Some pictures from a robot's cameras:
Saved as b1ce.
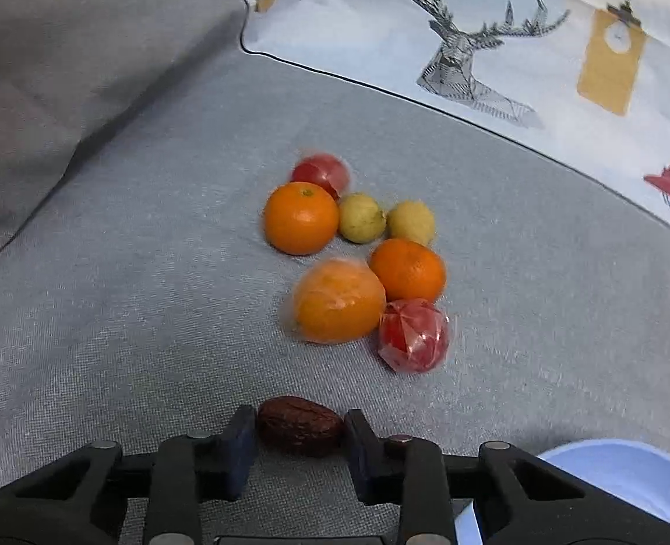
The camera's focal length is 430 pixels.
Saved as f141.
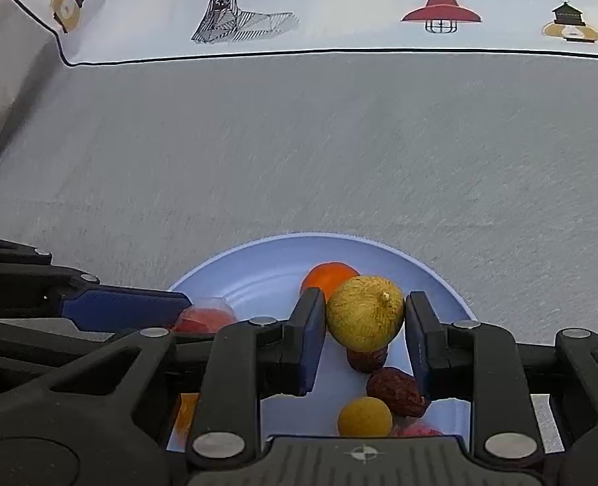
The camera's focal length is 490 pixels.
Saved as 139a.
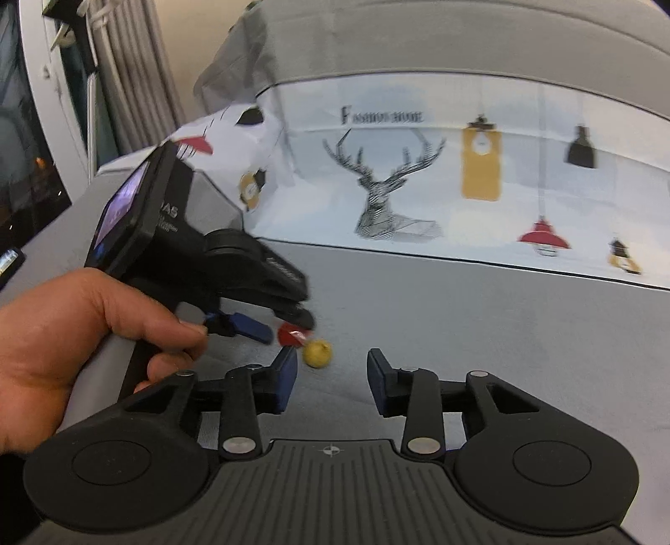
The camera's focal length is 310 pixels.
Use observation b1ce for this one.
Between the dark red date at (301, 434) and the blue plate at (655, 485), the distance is 16.6 centimeters.
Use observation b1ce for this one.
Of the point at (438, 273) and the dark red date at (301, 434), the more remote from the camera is the point at (438, 273).
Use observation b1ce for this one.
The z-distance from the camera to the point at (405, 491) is 7.2 centimeters.
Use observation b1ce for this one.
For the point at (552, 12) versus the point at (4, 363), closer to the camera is the point at (4, 363).
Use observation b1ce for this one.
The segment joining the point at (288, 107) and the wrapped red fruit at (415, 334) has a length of 21.9 centimeters.
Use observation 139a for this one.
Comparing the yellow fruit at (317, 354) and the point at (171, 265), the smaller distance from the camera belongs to the point at (171, 265).
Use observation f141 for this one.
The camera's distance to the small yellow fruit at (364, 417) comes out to 22.1 centimeters.
